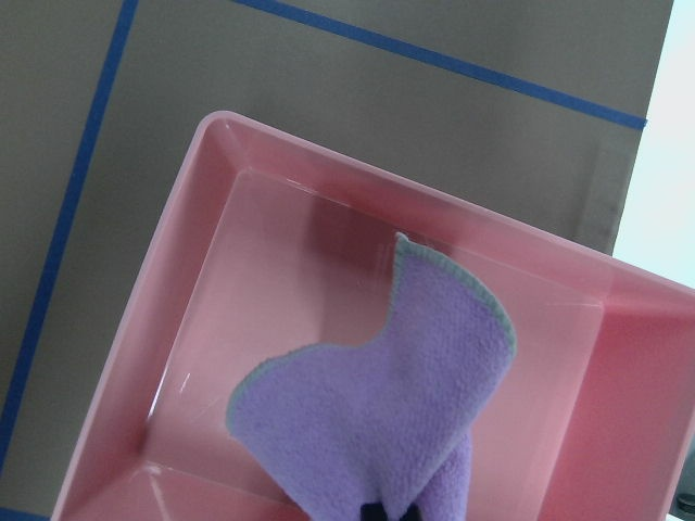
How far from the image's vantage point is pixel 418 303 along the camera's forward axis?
0.213m

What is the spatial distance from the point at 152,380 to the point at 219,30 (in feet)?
0.832

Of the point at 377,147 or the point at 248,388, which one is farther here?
the point at 377,147

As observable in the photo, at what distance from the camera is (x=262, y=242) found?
0.362 meters

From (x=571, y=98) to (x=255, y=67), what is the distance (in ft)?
0.805

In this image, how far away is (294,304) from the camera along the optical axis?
0.363m

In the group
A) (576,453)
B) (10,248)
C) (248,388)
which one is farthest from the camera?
(576,453)

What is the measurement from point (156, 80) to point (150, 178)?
71 millimetres

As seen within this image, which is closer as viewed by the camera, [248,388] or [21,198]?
[248,388]

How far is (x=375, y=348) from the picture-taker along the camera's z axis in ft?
0.700

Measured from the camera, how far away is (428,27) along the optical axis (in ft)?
1.258

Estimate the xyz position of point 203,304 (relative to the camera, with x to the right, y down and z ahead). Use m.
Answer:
(-0.104, 0.033, 0.358)

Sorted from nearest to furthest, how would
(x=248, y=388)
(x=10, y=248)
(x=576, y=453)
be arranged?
(x=248, y=388)
(x=10, y=248)
(x=576, y=453)

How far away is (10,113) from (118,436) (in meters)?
0.236

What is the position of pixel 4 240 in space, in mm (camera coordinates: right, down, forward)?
(-240, -13, 349)

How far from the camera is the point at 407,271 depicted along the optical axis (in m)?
0.225

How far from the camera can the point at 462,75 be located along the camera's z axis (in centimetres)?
38.6

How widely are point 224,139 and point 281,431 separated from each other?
0.564 feet

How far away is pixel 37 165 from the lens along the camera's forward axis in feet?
1.155

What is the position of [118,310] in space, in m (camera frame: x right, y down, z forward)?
(-0.164, 0.037, 0.357)

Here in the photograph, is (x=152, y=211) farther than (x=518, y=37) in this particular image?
No

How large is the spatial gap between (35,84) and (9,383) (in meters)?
0.211

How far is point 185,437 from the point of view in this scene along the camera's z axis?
35.7cm
